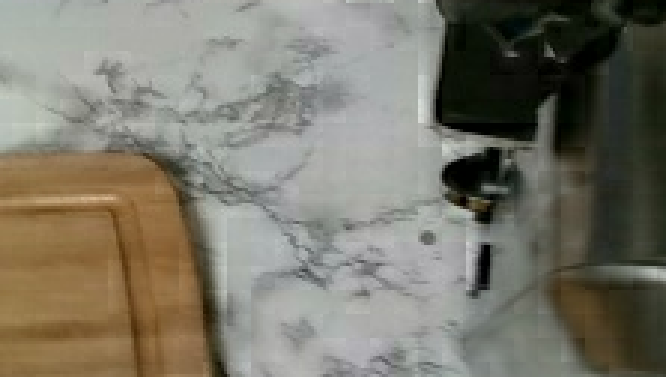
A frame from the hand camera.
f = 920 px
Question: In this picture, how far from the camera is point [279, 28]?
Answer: 39.7 cm

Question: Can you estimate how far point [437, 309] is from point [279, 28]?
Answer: 13.7 cm

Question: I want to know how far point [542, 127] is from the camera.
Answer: 22.9 cm

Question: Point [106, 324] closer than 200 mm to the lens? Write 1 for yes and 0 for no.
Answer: 0

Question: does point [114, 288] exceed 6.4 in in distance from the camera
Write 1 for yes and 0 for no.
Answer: 1

